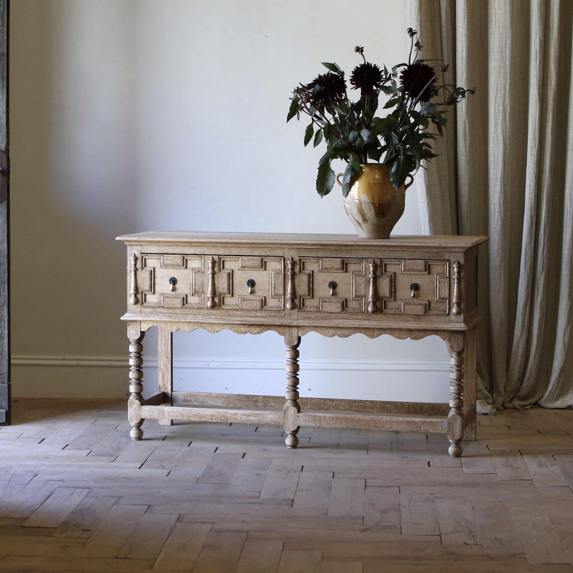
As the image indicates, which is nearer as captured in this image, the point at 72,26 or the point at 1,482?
the point at 1,482

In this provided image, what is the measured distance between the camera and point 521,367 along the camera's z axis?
12.2 ft

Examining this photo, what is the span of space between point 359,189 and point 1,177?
1.54 meters

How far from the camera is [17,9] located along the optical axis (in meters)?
3.79

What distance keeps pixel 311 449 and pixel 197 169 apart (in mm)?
1450

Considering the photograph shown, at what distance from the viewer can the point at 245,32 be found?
3733 mm

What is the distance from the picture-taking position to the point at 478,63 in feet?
11.7

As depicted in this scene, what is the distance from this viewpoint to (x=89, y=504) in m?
2.59

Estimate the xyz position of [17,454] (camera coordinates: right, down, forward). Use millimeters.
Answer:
(-1012, 632, 3101)

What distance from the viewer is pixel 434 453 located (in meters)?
3.12

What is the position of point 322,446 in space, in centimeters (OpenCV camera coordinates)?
(14, 63, 324)

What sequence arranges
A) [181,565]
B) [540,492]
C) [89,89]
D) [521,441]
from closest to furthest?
[181,565]
[540,492]
[521,441]
[89,89]

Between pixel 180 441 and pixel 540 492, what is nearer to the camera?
pixel 540 492

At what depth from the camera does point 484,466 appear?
9.71ft

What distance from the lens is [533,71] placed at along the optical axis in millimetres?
3522

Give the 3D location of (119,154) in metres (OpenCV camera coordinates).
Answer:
(-0.80, -0.63, 3.85)

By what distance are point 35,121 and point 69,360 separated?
1163mm

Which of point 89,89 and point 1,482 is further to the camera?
point 89,89

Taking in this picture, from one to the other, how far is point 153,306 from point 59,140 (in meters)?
1.16

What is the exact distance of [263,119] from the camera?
3.77m

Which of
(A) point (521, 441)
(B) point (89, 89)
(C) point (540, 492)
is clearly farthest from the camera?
(B) point (89, 89)

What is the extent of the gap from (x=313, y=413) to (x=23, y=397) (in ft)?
5.29

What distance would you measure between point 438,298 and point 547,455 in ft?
2.40
